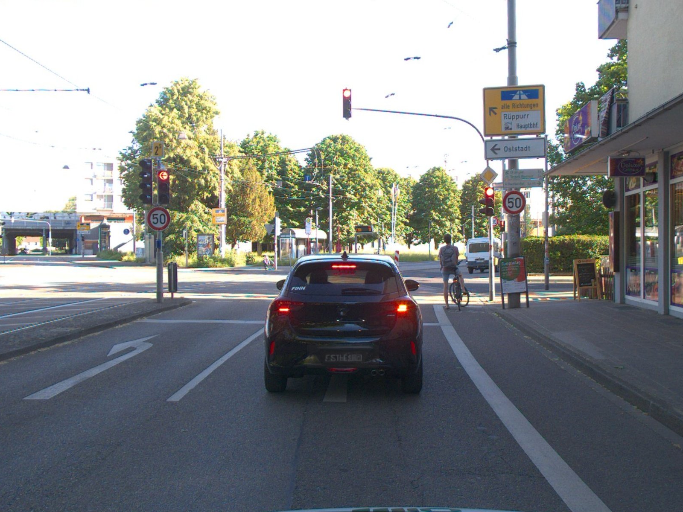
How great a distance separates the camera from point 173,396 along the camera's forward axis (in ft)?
23.4

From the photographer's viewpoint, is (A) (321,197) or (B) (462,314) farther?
(A) (321,197)

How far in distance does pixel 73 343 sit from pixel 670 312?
11.0 m

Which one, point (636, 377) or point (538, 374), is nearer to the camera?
point (636, 377)

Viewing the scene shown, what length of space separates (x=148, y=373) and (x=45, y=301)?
41.9 feet

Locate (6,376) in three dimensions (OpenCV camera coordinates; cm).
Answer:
(-398, 136, 838)

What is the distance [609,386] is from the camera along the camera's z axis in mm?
7725

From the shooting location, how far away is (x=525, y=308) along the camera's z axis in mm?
16908

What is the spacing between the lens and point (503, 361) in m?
9.37

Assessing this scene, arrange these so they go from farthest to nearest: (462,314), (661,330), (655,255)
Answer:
1. (462,314)
2. (655,255)
3. (661,330)

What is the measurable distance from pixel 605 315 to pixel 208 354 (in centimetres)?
804

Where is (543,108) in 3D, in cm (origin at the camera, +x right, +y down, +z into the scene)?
(510, -356, 1718)

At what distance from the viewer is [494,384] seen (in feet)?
25.6

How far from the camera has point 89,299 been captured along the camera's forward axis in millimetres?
20490

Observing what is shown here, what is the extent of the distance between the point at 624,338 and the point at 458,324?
4.09 meters

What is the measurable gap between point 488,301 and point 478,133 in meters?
5.14

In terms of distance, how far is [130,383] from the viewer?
312 inches

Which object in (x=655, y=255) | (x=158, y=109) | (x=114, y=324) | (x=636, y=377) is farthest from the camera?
(x=158, y=109)

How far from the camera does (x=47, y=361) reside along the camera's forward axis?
30.7ft

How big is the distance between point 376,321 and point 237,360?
3062 mm

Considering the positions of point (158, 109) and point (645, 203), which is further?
point (158, 109)

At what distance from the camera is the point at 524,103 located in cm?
1727

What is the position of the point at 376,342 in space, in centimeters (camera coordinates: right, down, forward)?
(35, 83, 695)
